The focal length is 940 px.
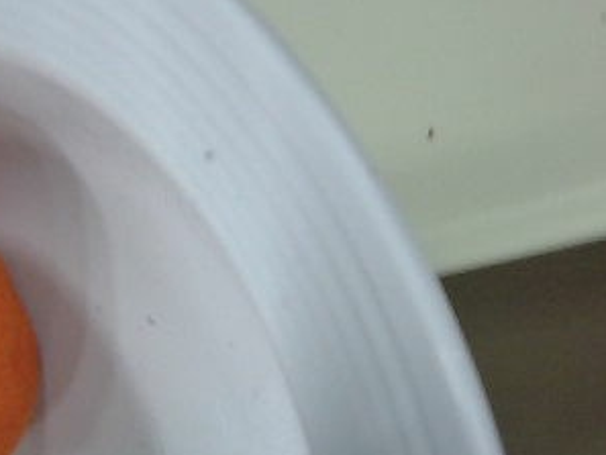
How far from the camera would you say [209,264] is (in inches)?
6.06

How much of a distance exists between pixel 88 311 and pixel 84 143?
0.038 m

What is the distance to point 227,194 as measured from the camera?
12.1 cm

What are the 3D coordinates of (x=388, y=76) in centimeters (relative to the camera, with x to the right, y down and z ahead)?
(2.0, -3.6, 22.3)

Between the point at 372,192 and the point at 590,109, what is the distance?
104 millimetres

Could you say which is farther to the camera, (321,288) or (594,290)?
(594,290)

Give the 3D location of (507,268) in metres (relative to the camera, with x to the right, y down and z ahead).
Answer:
(0.046, 0.009, 0.216)

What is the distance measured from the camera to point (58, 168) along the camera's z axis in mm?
162

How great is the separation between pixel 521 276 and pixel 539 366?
21mm

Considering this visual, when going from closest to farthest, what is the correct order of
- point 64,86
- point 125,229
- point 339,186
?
1. point 339,186
2. point 64,86
3. point 125,229

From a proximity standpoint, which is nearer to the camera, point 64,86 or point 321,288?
point 321,288

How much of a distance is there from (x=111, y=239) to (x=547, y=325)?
10.2cm

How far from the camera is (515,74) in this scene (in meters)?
0.207

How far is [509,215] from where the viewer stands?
212 mm

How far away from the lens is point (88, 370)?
0.592 ft

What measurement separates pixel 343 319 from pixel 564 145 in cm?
10.7

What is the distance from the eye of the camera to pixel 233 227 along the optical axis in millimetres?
121

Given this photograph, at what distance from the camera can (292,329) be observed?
0.386 feet

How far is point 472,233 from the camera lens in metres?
0.217

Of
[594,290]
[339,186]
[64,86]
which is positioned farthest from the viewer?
[594,290]

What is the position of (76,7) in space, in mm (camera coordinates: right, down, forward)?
(-31, -31, 130)

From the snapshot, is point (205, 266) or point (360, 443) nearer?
point (360, 443)
